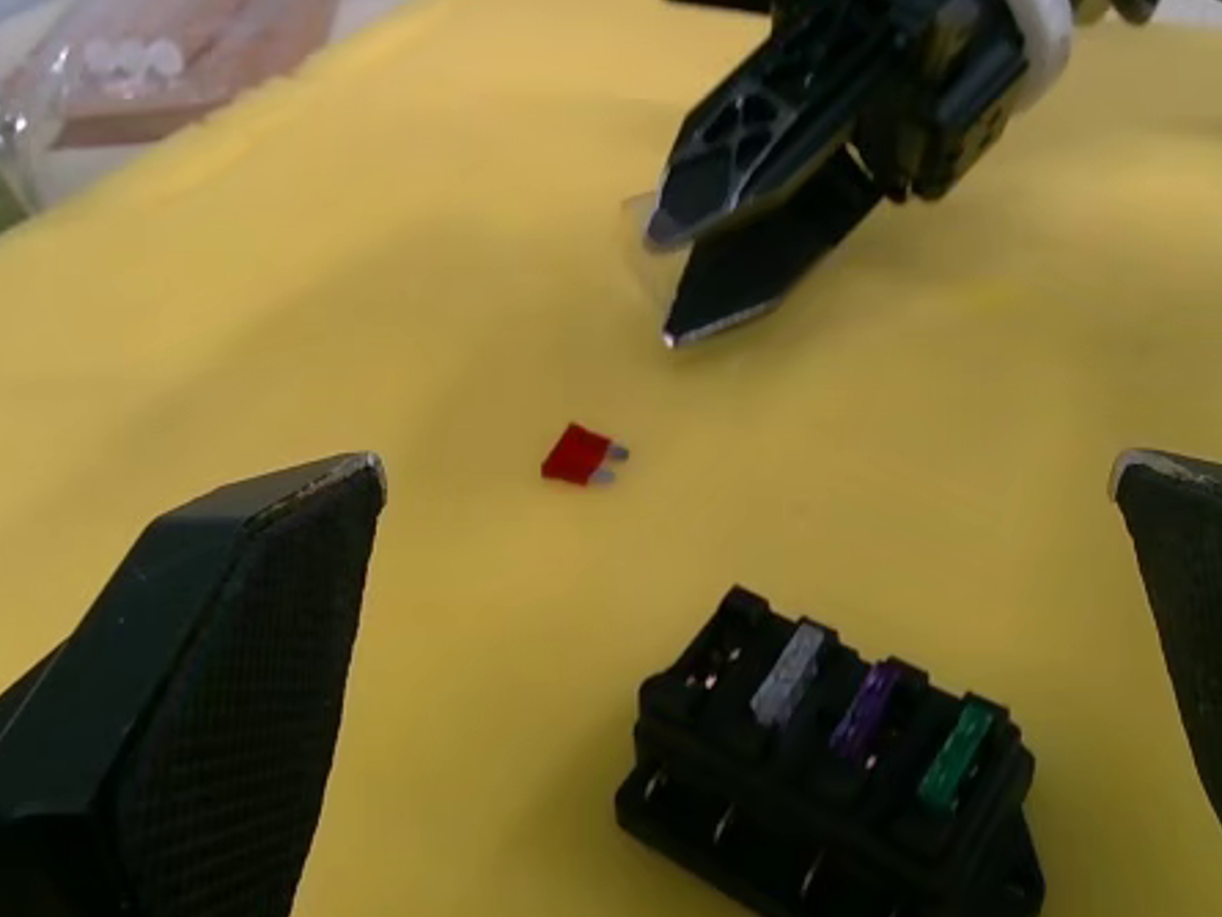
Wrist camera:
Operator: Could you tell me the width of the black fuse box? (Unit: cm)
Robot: 5.0 cm.
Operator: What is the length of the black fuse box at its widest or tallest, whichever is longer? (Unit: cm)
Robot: 7.6 cm.
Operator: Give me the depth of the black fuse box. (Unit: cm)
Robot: 17.8 cm.
